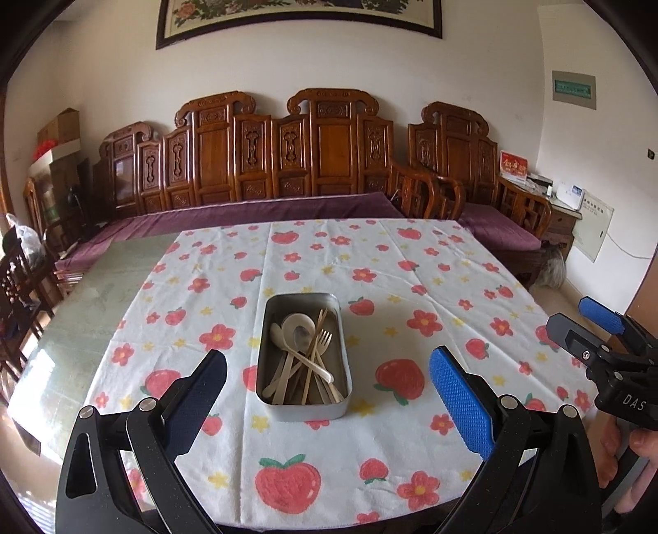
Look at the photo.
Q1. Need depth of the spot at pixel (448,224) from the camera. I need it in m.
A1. 0.840 metres

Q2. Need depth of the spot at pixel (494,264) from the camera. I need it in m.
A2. 0.629 metres

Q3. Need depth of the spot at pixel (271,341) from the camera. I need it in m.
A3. 0.405 metres

